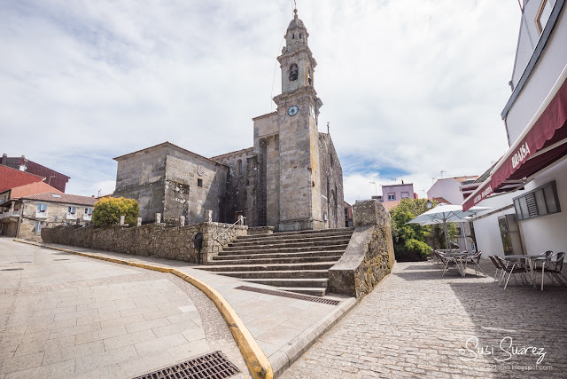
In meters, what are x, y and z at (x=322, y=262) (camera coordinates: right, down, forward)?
(1.07, 1.97, 6.75)

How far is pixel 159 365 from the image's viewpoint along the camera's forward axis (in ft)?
7.98

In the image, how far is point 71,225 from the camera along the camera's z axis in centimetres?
1895

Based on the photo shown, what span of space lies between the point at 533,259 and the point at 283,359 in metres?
6.58

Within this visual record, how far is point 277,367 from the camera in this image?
2475 millimetres

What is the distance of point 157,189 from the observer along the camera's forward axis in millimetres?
16109

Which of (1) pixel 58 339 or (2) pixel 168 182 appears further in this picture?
(2) pixel 168 182

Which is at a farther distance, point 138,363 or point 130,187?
point 130,187

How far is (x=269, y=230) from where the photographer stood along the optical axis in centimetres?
1189

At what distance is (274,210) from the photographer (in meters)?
16.0

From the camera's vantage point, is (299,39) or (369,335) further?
(299,39)

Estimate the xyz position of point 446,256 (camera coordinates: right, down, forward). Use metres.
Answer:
(5.24, 2.16, 7.96)

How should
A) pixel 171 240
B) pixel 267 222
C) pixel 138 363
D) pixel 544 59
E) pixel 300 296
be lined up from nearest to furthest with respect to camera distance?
pixel 138 363 → pixel 300 296 → pixel 544 59 → pixel 171 240 → pixel 267 222

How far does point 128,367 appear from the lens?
7.74 feet

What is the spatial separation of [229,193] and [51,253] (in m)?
11.0

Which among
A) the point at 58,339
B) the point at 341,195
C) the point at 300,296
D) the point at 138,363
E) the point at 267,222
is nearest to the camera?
the point at 138,363

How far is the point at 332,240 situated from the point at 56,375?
6.90 m

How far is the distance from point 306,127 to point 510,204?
1049 cm

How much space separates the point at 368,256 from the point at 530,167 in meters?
4.04

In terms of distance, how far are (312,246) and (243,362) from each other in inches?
232

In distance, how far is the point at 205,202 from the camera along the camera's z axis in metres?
18.4

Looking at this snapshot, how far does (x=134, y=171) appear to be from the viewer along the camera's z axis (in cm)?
1755

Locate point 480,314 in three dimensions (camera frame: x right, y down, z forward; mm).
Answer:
(3161, 2003, 3984)
